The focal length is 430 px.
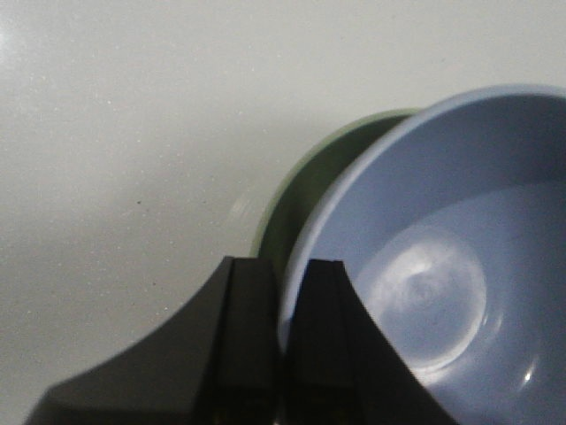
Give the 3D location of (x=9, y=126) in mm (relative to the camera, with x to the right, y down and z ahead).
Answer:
(-111, -27, 177)

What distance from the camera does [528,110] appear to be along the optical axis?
0.412 ft

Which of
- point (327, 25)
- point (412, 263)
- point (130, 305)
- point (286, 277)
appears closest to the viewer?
point (286, 277)

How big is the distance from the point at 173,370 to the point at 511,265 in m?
0.136

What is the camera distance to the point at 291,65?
0.208 m

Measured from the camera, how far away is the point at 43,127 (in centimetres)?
18.0

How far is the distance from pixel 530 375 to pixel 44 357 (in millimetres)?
183

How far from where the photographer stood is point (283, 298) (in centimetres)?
10.0

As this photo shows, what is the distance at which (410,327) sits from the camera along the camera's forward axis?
0.159m

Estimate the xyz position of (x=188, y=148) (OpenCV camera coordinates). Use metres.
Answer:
(-0.042, -0.020, 0.193)

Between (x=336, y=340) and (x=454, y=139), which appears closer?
(x=336, y=340)

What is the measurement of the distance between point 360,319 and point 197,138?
127 millimetres

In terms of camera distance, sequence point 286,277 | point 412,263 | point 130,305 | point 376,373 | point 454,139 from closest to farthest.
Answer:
point 376,373 < point 286,277 < point 454,139 < point 412,263 < point 130,305

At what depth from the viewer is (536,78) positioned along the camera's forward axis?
0.240m

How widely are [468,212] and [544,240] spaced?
0.028 meters

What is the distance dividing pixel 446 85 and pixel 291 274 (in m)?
0.163

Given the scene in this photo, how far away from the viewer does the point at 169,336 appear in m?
0.080

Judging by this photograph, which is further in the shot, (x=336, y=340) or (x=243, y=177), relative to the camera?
(x=243, y=177)

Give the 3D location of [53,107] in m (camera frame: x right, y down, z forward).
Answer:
(-0.095, -0.035, 0.181)

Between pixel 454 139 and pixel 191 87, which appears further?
pixel 191 87

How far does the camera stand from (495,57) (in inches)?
9.25

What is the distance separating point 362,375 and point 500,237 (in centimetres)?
10.8

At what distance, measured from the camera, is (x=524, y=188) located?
151mm
